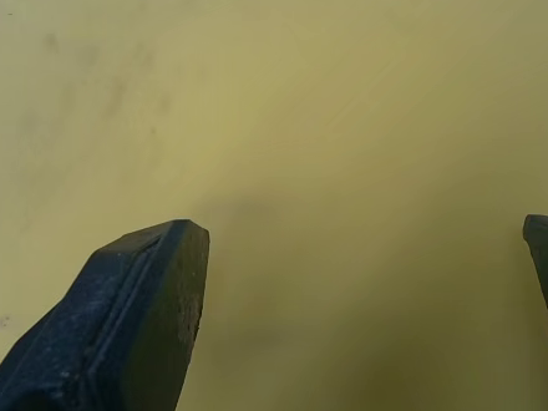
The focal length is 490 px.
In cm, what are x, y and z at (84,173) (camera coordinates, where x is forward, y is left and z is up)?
(13.5, 5.0, 0.9)

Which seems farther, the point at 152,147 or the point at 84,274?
the point at 152,147

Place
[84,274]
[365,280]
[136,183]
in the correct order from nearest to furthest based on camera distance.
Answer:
[84,274] → [365,280] → [136,183]

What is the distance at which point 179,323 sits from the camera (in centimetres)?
8.3

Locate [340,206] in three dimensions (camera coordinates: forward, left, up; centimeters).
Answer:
(11.1, -1.5, 0.0)

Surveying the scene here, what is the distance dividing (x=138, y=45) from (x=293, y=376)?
0.11m

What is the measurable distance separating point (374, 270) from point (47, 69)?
11.6 cm

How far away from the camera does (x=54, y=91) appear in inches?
5.85

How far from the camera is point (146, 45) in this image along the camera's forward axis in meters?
0.15

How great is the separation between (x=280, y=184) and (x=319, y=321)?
35 millimetres

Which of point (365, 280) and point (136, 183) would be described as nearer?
point (365, 280)

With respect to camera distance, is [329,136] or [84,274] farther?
[329,136]

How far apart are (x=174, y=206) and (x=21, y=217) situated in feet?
0.14

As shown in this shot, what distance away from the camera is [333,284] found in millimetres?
102

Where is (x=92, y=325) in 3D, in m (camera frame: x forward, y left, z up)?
(0.064, 0.023, -0.015)

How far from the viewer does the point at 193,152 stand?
128 mm

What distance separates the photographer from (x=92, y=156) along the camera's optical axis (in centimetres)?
13.6

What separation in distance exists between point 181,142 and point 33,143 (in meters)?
0.04

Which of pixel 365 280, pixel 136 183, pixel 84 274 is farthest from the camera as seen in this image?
pixel 136 183

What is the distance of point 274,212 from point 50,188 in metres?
0.06

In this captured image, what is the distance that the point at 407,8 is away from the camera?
0.13m

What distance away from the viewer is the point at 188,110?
0.13 meters

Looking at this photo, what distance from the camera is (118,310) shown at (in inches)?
2.62
